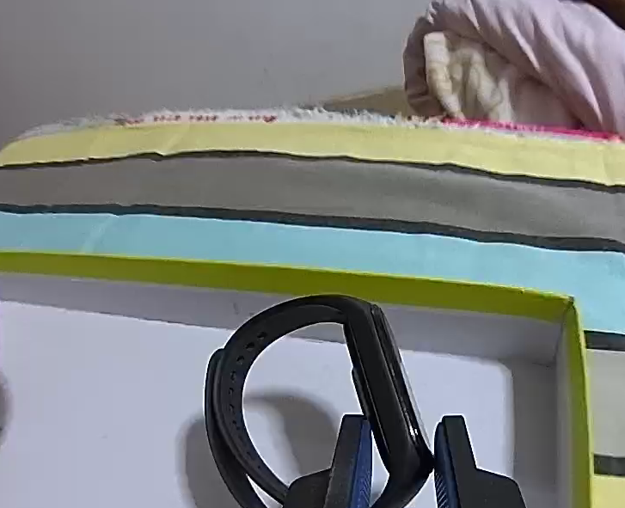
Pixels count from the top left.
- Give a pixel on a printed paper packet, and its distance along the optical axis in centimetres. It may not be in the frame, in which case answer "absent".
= absent
- Is the surface at (48, 134) less than 20 cm away from where the picture was taken? Yes or no?
= No.
- Locate a black wristband with one point. It may not be in the frame, in which case answer "absent".
= (229, 402)
